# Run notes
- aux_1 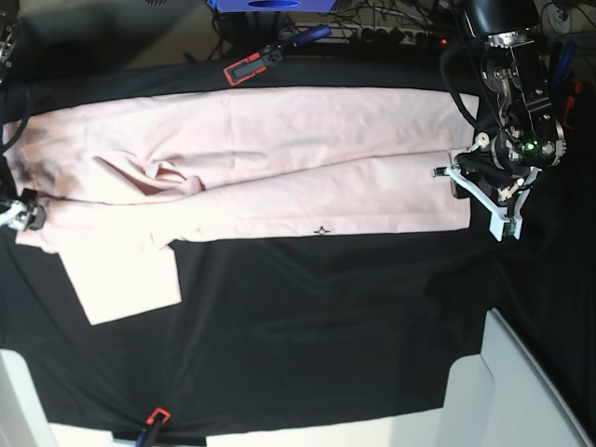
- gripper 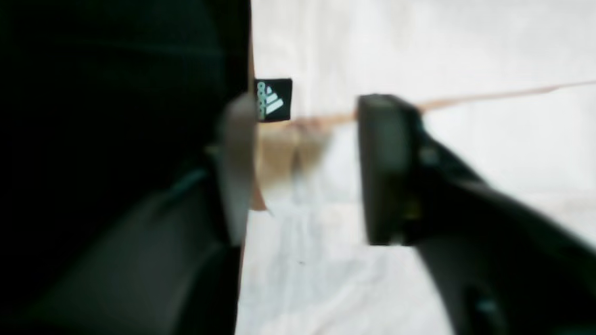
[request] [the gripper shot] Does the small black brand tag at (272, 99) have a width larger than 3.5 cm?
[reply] No.
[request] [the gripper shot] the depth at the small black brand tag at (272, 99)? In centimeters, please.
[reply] It's about 15.4 cm away.
